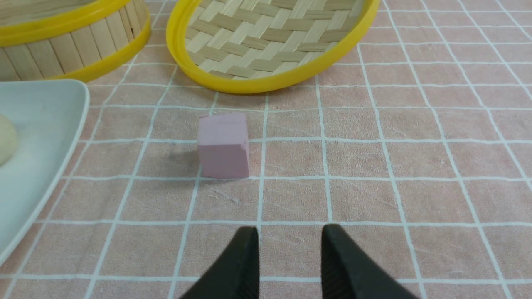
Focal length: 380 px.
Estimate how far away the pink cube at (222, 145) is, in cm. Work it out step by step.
Real size ~ 4.8 cm
Edges: (221, 114), (225, 178)
Apparent size = sqrt((225 - 221)**2 + (178 - 114)**2) = 64 px
Distance = focal length * real size / apparent size = 380 * 4.8 / 64 = 28.5 cm
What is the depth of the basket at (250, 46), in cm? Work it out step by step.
Real size ~ 19.2 cm
Edges: (168, 46), (353, 46)
Apparent size = 353 - 168 = 185 px
Distance = focal length * real size / apparent size = 380 * 19.2 / 185 = 39.4 cm
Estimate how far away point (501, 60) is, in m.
0.390
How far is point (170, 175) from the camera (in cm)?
28.9
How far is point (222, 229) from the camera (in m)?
0.253
